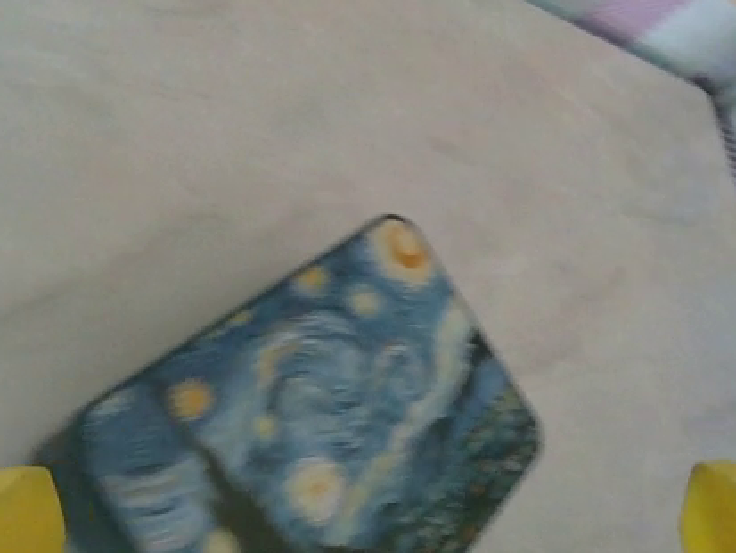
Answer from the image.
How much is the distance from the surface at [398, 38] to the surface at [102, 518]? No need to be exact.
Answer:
I get 37 cm.
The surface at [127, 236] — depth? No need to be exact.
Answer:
Looks like 32 cm.
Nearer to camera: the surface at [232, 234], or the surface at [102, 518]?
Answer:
The surface at [102, 518] is nearer.
